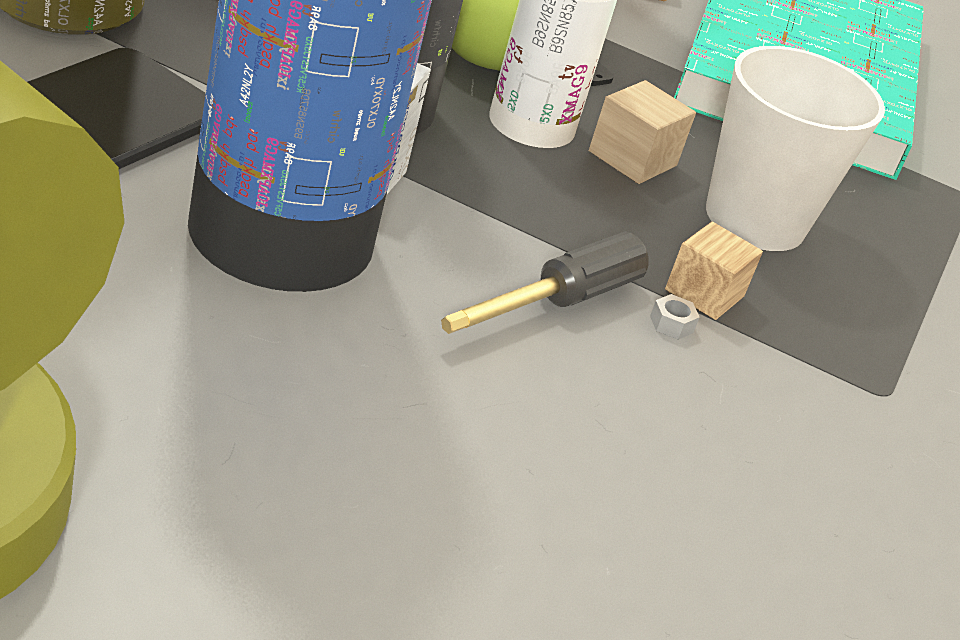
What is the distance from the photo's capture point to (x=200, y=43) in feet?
2.846

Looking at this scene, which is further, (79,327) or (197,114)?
(197,114)

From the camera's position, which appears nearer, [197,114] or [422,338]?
[422,338]

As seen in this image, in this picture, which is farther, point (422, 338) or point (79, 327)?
point (422, 338)

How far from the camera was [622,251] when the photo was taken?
76.1cm

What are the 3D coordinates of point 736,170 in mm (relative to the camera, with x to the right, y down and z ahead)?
(131, -76, 813)

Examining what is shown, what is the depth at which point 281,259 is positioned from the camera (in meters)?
0.706

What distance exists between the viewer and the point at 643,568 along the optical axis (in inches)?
24.90

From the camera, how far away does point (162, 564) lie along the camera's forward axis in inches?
22.76

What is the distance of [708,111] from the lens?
0.935 metres

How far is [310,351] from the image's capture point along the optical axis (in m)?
0.689

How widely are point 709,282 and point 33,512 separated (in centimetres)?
35.7

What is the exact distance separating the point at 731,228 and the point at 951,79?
0.304 metres

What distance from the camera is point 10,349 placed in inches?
19.39

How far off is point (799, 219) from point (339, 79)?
0.931ft

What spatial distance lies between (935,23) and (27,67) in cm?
63.5

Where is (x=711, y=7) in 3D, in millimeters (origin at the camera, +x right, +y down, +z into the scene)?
(145, -195, 993)
